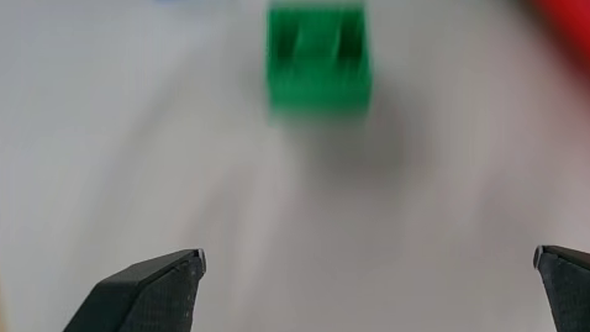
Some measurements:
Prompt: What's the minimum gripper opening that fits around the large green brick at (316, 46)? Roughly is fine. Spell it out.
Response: thirty-two millimetres

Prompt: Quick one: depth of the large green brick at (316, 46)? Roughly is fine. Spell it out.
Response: one hundred fifty-six millimetres

